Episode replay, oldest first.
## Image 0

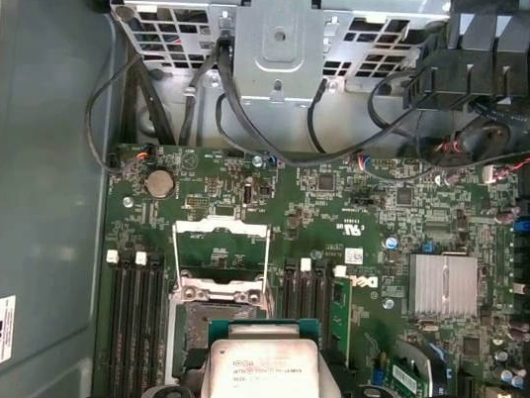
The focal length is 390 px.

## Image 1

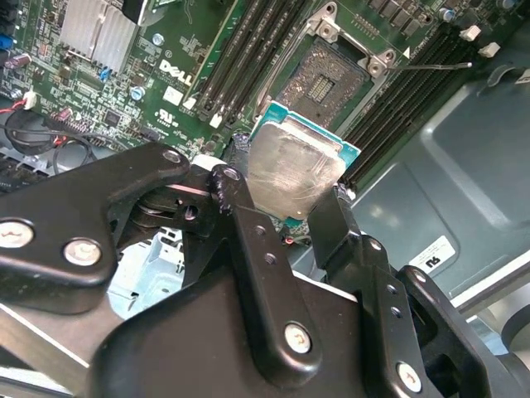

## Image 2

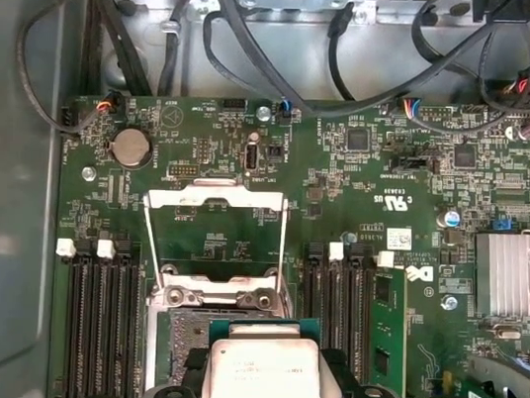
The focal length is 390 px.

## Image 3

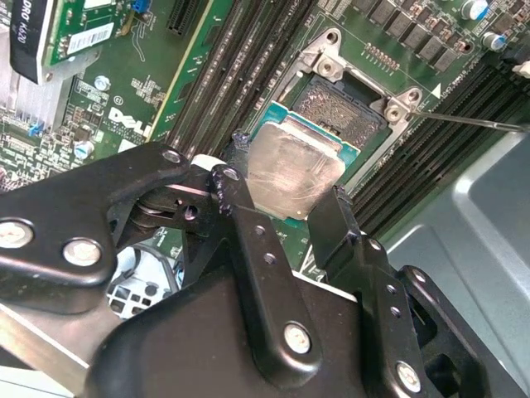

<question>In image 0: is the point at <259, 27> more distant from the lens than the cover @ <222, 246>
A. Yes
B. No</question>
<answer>B.</answer>
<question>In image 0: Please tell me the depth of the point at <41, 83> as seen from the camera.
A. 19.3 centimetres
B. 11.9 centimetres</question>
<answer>A.</answer>
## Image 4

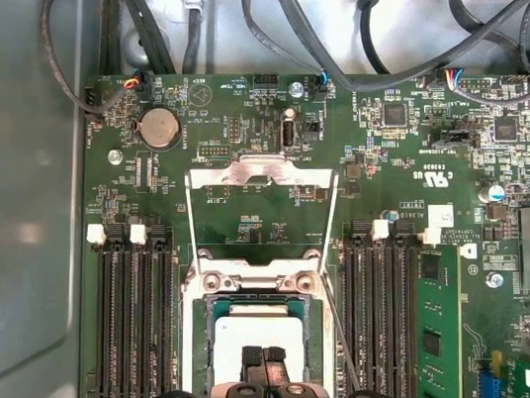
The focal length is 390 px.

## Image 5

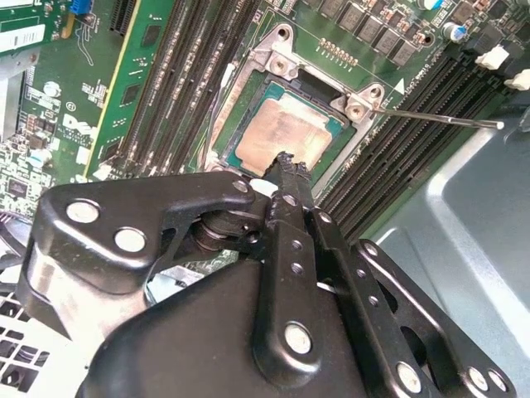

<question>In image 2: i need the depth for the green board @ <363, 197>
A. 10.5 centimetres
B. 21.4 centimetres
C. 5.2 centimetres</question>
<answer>B.</answer>
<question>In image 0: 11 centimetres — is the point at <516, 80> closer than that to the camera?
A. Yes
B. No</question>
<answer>B.</answer>
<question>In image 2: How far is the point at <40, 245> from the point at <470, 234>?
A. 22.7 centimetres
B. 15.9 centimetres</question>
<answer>A.</answer>
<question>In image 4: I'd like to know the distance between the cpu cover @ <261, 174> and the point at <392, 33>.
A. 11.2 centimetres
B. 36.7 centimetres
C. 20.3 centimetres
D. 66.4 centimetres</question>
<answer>A.</answer>
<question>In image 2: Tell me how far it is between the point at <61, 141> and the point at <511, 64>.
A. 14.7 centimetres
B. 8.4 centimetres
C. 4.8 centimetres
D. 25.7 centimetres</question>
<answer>D.</answer>
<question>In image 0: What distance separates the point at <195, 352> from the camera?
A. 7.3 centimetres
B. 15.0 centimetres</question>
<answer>B.</answer>
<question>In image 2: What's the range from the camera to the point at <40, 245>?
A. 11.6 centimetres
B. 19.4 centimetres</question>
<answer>B.</answer>
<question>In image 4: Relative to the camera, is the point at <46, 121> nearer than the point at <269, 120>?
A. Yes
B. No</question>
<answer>A.</answer>
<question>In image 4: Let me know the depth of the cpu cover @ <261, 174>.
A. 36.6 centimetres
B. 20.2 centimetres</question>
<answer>B.</answer>
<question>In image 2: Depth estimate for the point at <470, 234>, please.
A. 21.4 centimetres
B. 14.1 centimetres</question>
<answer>A.</answer>
